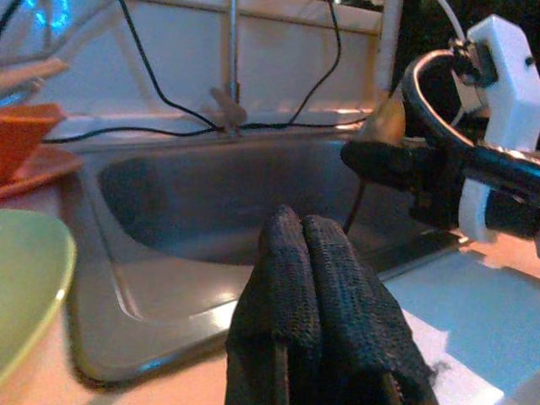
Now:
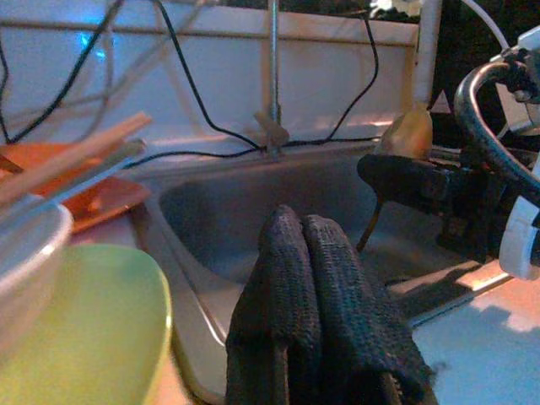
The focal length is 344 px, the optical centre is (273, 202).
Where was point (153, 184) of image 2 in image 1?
[95, 157]
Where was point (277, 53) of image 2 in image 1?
[236, 27]
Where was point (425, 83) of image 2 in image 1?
[386, 72]
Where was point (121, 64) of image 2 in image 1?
[62, 25]
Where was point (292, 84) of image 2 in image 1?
[252, 64]
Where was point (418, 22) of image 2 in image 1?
[381, 10]
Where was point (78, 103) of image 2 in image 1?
[12, 63]
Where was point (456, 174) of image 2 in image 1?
moved
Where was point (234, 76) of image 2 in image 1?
[191, 50]
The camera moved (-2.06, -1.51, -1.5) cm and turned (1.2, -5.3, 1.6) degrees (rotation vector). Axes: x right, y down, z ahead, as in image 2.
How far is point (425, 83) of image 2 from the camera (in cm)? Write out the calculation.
In image 1: (386, 72)
Lens distortion: small
Without the rotation = (386, 72) rotated by (-1.2, 5.3, -1.6) degrees = (418, 72)
Parallax in y = 72 - 83 = -11 px
Pixels from centre = 72 - 202 = -130 px
Depth = (focal length * move down - pixels from centre * move ahead) / parallax = (344 * (-1.51) - (-130) * (-1.5)) / (-11) = (-519.44 - 195) / (-11) = -714.44 / (-11) = 64.9 cm
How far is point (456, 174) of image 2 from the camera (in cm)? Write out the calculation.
In image 1: it moved, so can't triangulate
Depth by eye: about 18.7 cm
